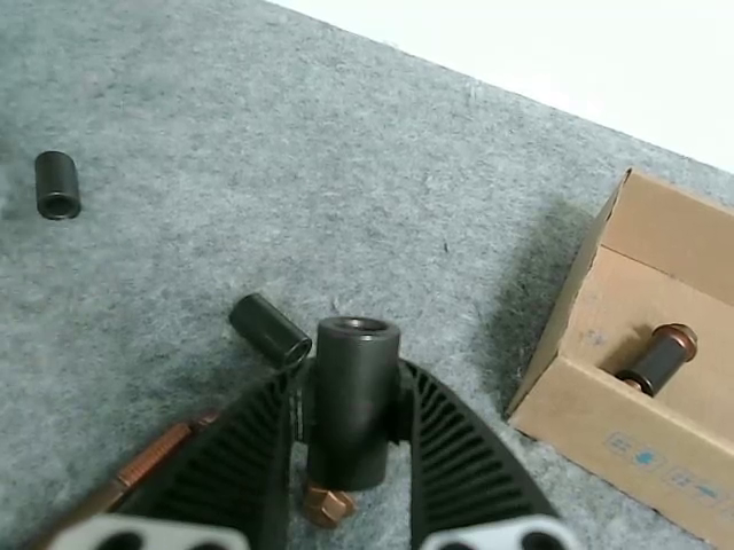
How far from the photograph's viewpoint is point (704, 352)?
260 millimetres

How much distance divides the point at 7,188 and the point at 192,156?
0.090 m

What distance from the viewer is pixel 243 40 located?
1.309 feet

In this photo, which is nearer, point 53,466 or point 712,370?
point 53,466

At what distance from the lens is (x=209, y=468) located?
0.086 metres

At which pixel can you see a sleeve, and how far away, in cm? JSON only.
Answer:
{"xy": [354, 414], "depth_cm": 11.5}

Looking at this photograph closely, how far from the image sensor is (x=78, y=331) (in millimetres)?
210

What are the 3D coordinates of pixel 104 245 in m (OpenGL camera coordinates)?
(-0.128, 0.014, -0.241)

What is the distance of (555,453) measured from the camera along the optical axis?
20.9cm

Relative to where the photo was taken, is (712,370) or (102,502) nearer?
(102,502)

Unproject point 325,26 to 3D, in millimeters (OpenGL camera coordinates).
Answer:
(-47, 211, -439)

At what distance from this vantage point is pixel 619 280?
0.935 feet

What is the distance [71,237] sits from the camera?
0.241 metres

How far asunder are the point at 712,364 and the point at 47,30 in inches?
18.29

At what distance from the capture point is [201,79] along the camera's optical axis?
352 mm

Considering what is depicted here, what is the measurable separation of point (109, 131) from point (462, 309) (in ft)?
0.736

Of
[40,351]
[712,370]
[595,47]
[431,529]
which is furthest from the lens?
[595,47]

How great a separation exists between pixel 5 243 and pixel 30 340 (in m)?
0.059
